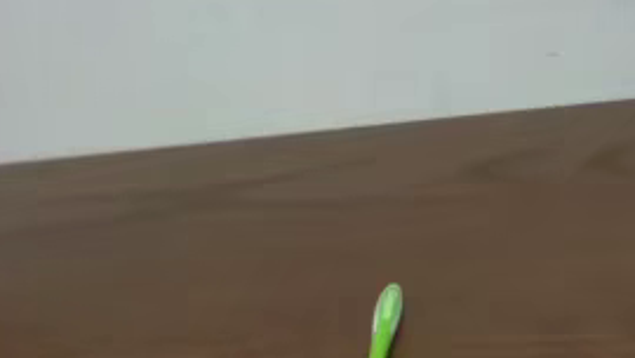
Of the spot at pixel 161,144 and the spot at pixel 57,241, the one with the larger depth is the spot at pixel 161,144.
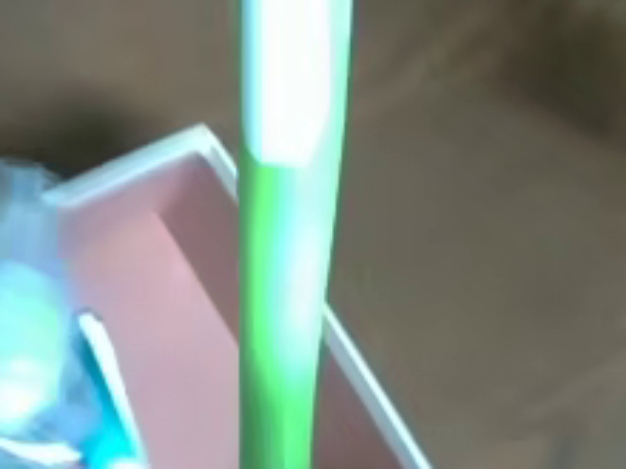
Of the spot at pixel 192,149 and the spot at pixel 416,274, the one with the larger depth is the spot at pixel 416,274.
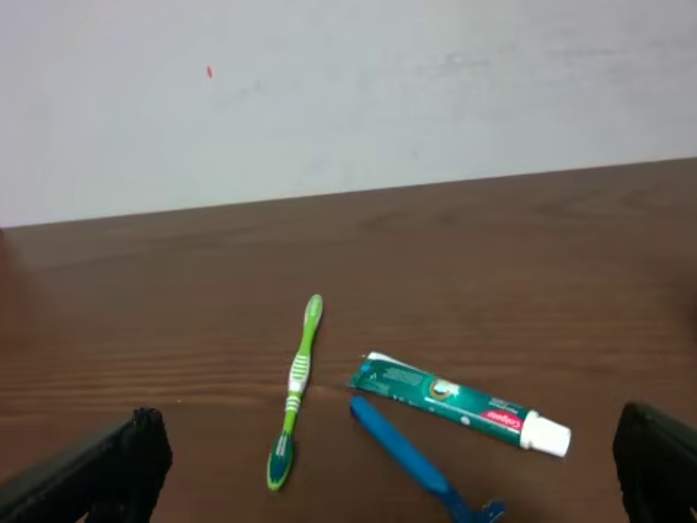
Of the spot at pixel 234,143 and the spot at pixel 369,392, the one with the larger depth is the spot at pixel 234,143.
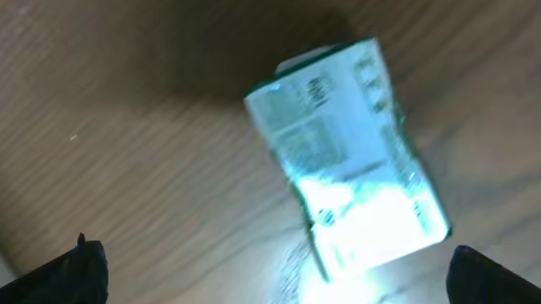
Of the spot at pixel 245,16 and the spot at pixel 539,297, the one with the larger depth is the spot at pixel 245,16.
